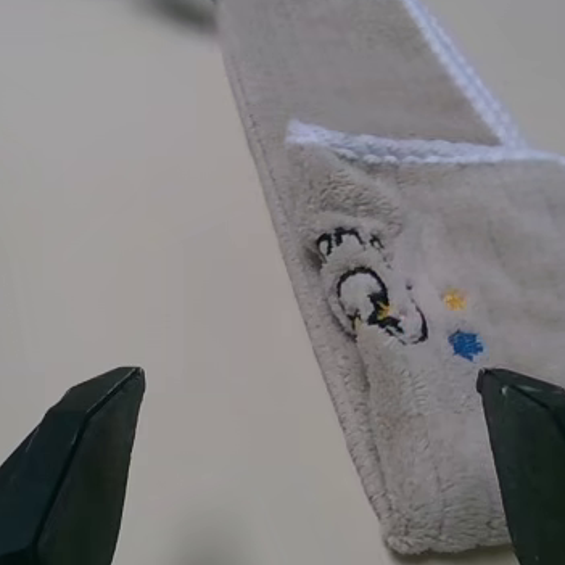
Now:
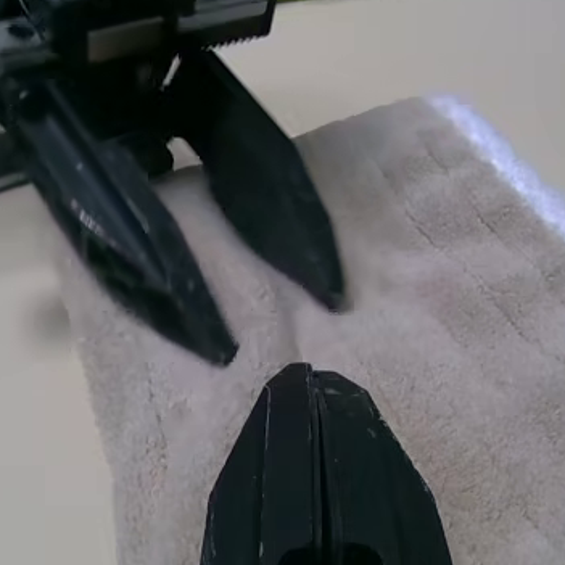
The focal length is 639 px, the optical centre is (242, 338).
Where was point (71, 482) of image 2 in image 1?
[167, 189]
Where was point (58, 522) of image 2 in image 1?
[161, 205]
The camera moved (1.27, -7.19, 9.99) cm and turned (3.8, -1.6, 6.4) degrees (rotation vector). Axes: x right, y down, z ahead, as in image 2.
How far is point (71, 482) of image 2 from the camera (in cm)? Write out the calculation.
Same point in image 1: (167, 189)
Lens distortion: small
Without the rotation = (167, 189) rotated by (-3.8, 1.6, -6.4) degrees = (172, 241)
Disparity in y = 241 - 482 = -241 px
Pixels from centre = 241 - 338 = -97 px
Depth = (focal length × move down - pixels from centre × move ahead) / disparity = (639 × (-7.19) - (-97) × 9.99) / (-241) = (-4594.41 - (-969.03)) / (-241) = -3625.38 / (-241) = 15.0 cm
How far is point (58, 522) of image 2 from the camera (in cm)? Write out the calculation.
Same point in image 1: (161, 205)
Lens distortion: small
Without the rotation = (161, 205) rotated by (-3.8, 1.6, -6.4) degrees = (168, 258)
Disparity in y = 258 - 522 = -264 px
Pixels from centre = 258 - 338 = -80 px
Depth = (focal length × move down - pixels from centre × move ahead) / disparity = (639 × (-7.19) - (-80) × 9.99) / (-264) = (-4594.41 - (-799.2)) / (-264) = -3795.21 / (-264) = 14.4 cm
